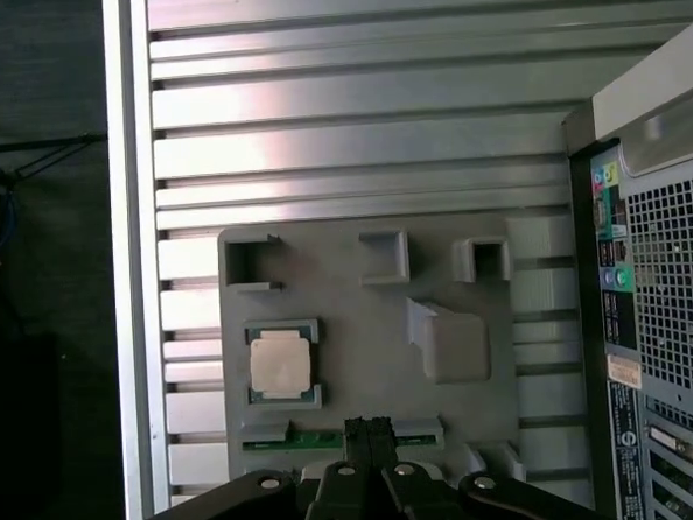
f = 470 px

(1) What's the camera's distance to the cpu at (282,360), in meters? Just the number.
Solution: 0.333
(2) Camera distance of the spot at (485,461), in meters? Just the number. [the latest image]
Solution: 0.331
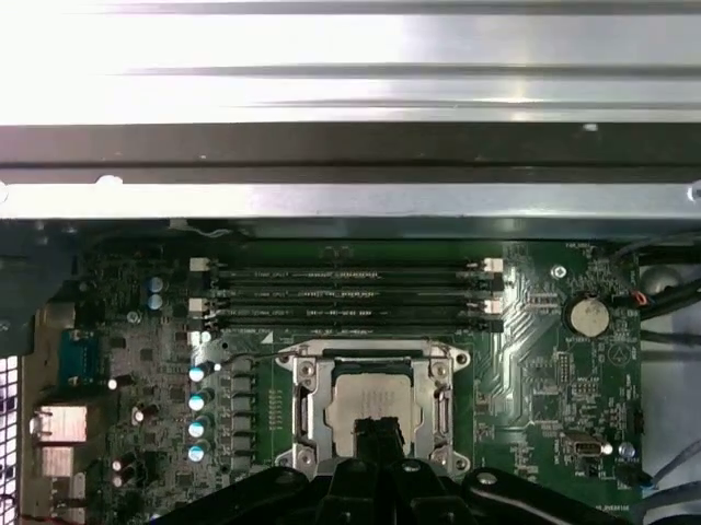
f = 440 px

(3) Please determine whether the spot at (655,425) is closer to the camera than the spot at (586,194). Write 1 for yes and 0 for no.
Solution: 0
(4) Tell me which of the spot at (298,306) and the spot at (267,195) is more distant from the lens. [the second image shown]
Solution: spot at (298,306)
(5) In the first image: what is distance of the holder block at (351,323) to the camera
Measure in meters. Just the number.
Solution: 0.348
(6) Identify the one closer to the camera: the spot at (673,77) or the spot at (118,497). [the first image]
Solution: spot at (673,77)
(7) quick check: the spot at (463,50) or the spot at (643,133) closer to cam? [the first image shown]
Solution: spot at (643,133)
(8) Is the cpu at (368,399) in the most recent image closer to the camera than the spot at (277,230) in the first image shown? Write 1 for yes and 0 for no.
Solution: 1
